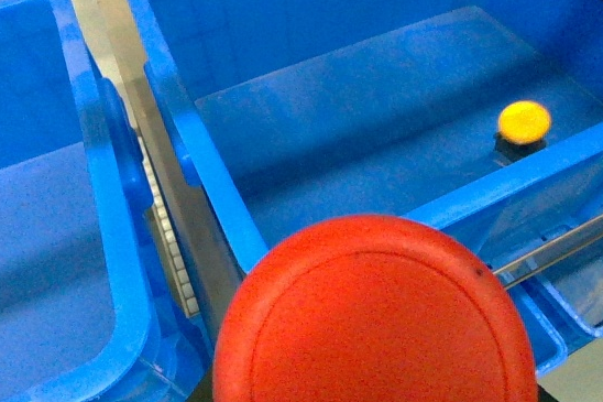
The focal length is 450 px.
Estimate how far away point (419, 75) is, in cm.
50.9
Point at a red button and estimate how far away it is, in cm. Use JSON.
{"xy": [373, 332], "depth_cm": 6.9}
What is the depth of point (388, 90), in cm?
49.7
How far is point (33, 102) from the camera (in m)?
0.405
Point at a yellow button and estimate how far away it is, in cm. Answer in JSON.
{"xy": [522, 121], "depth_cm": 40.9}
